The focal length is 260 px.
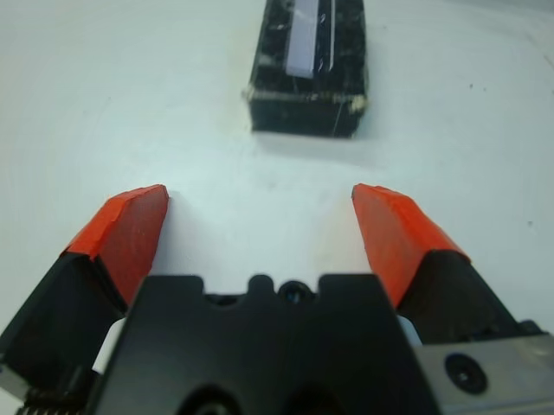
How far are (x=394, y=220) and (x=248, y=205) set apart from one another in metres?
0.066

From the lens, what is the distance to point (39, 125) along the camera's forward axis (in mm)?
154

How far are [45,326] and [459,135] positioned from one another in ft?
0.668

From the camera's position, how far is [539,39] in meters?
0.193

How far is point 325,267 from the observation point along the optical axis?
0.383ft

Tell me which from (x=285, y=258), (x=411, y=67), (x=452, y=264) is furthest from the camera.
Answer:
(x=411, y=67)

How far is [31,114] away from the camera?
0.158m

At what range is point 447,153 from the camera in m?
0.145

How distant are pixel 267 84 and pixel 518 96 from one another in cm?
17.0

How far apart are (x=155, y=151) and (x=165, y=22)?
12.6cm

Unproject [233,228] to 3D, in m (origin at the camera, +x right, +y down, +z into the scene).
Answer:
(-0.014, 0.005, 0.125)

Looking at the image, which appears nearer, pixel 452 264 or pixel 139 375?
pixel 139 375

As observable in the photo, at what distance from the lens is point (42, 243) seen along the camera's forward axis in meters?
0.122

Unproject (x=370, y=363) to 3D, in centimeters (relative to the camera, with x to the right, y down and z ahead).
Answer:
(1.9, 2.5, 4.4)

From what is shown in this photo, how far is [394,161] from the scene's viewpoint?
0.143 metres

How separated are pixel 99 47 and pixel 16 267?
16.2 cm

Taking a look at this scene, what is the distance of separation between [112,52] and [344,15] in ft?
0.521

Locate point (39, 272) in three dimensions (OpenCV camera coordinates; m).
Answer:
(-0.100, 0.024, 0.116)

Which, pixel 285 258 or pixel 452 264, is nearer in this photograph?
pixel 452 264

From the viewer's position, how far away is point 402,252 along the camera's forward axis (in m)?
0.086

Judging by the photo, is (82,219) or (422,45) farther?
(422,45)

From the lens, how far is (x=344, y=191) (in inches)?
5.28

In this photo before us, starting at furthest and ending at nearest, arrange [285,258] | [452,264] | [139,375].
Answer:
[285,258] → [452,264] → [139,375]
